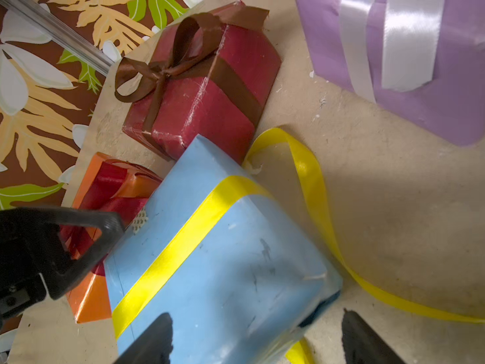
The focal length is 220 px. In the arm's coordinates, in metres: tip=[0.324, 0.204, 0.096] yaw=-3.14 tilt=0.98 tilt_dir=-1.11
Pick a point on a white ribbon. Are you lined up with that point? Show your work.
White ribbon: pixel (412, 17)
Where the gripper would land if lowered straight down: (266, 323)
Offset right in the image ~ 0.080 m
Offset up in the image ~ 0.117 m
Image right, in the arm's axes = (cos(yaw), sin(yaw)) = (cos(-3.14), sin(-3.14)) = (-1.000, -0.002)
Image up, in the arm's axes = (-sin(yaw), cos(yaw)) = (0.002, -1.000)
Move = offset right * image right + offset up * image up = 0.080 * (-1.000, -0.002) + 0.117 * (0.002, -1.000) = (-0.080, -0.117) m
Target = tip + move = (0.324, 0.204) + (-0.080, -0.117) = (0.244, 0.087) m
Length of the move = sqrt((-0.080)**2 + (-0.117)**2) = 0.142 m
Lined up (within 0.02 m)? 0.142 >= 0.02, so no
